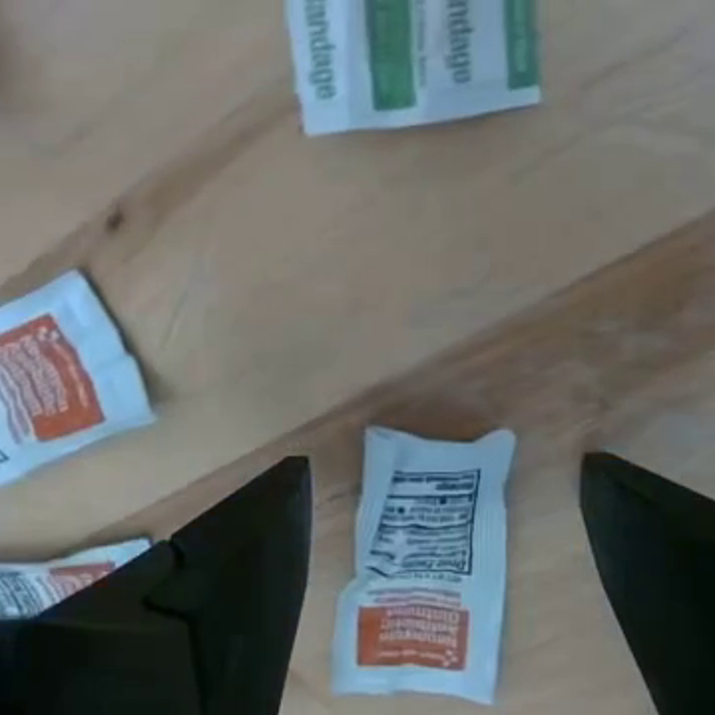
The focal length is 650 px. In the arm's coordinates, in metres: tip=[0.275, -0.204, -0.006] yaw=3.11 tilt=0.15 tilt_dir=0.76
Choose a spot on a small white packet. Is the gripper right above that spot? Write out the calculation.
Small white packet: pixel (425, 596)
Going straight down, the gripper lands at: (443, 475)
Offset right in the image ≈ -0.003 m
Offset up in the image ≈ -0.027 m
Image right, in the arm's axes = (cos(yaw), sin(yaw)) = (cos(3.11), sin(3.11)) = (-1.000, 0.032)
Image up, in the arm's axes = (-sin(yaw), cos(yaw)) = (-0.032, -1.000)
Move = offset right * image right + offset up * image up = -0.003 * (-1.000, 0.032) + (-0.027) * (-0.032, -1.000) = (0.004, 0.027) m
New position = tip + move = (0.275, -0.204) + (0.004, 0.027) = (0.279, -0.177) m
Distance to move = sqrt(0.004^2 + 0.027^2) = 0.027 m
Lined up (within 0.02 m)? 0.027 >= 0.02, so no
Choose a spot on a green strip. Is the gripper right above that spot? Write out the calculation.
Green strip: pixel (389, 88)
Going straight down, the gripper lands at: (443, 475)
Offset right in the image ≈ -0.010 m
Offset up in the image ≈ 0.061 m
Image right, in the arm's axes = (cos(yaw), sin(yaw)) = (cos(3.11), sin(3.11)) = (-1.000, 0.032)
Image up, in the arm's axes = (-sin(yaw), cos(yaw)) = (-0.032, -1.000)
Move = offset right * image right + offset up * image up = -0.010 * (-1.000, 0.032) + 0.061 * (-0.032, -1.000) = (0.008, -0.061) m
New position = tip + move = (0.275, -0.204) + (0.008, -0.061) = (0.283, -0.265) m
Distance to move = sqrt(0.008^2 + (-0.061)^2) = 0.062 m
Lined up (within 0.02 m)? 0.062 >= 0.02, so no
